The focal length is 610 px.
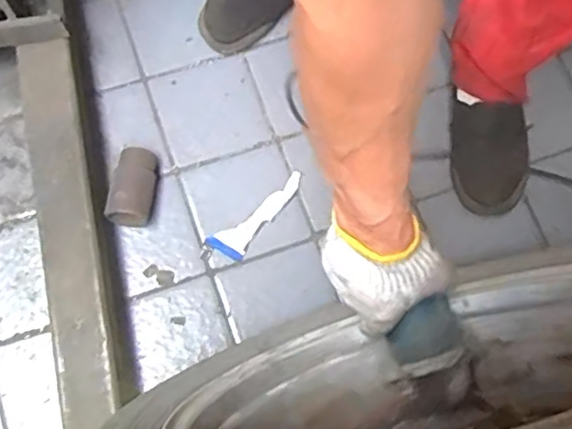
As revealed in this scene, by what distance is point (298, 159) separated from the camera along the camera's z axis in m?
0.89

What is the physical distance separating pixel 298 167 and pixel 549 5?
37.4 cm

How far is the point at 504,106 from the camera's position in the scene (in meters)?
0.87

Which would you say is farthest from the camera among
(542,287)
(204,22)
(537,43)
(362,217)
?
(204,22)

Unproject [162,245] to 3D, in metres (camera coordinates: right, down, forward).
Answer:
(-0.171, 0.043, 0.841)

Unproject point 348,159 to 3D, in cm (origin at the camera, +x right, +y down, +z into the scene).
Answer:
(4.2, -3.7, 41.3)

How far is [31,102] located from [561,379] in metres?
0.69

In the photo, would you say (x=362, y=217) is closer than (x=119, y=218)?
Yes

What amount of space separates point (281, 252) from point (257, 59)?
0.977 ft

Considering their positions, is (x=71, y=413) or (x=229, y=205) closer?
(x=71, y=413)

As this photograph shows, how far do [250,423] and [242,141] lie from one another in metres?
0.43

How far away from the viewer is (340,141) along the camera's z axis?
393 mm

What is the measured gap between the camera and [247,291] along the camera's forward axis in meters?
0.83

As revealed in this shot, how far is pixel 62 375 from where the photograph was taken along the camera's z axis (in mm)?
696

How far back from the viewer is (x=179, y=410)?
53.3 cm

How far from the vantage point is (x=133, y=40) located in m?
0.91

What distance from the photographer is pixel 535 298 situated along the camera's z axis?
24.92 inches

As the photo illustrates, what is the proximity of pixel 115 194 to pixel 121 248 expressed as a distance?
88 millimetres

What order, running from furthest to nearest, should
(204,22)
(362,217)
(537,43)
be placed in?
(204,22), (537,43), (362,217)

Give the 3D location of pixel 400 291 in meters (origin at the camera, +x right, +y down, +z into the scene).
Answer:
(0.096, 0.065, 0.523)

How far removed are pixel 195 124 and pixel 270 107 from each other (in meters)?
0.11

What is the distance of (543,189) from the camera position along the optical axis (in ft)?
2.94

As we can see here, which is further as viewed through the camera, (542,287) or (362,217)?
(542,287)
